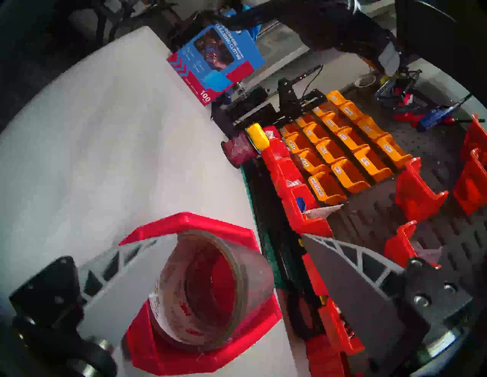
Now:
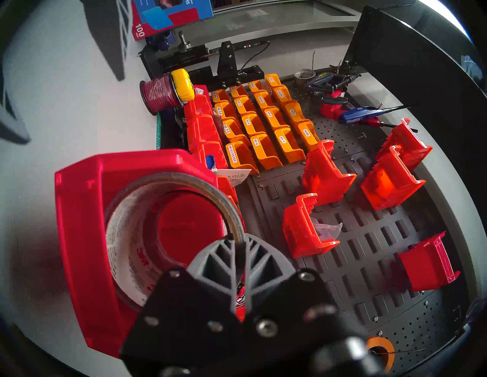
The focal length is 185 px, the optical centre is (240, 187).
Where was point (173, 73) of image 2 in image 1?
[247, 130]
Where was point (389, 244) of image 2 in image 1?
[480, 247]
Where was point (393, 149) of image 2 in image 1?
[473, 154]
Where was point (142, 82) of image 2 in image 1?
[222, 143]
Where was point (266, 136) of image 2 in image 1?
[346, 161]
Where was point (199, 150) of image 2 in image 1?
[289, 197]
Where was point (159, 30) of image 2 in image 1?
[221, 91]
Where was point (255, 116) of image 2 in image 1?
[329, 141]
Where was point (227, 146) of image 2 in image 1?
[310, 179]
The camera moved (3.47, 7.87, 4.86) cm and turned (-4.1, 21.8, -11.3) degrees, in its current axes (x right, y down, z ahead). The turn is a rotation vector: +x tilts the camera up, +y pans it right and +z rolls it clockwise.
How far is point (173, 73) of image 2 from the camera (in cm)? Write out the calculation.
Same point in image 1: (247, 130)
Lens distortion: too large to triangulate
Depth by eye ≈ 43.5 cm
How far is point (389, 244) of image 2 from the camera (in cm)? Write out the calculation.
Same point in image 1: (480, 247)
Lens distortion: too large to triangulate
Depth by eye ≈ 42.2 cm
